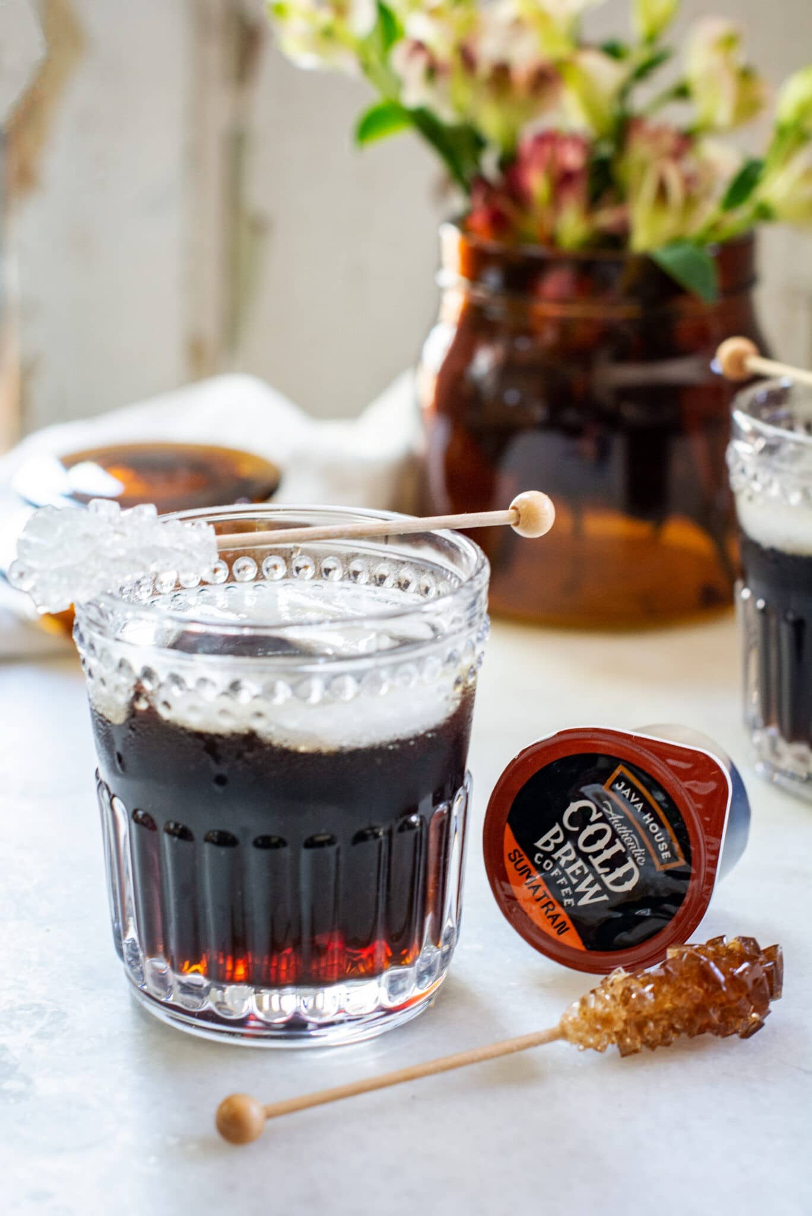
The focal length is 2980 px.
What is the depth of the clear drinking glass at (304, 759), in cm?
61.8
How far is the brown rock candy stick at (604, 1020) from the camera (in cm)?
62.3
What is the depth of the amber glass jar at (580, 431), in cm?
84.3
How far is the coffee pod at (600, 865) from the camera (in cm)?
64.4
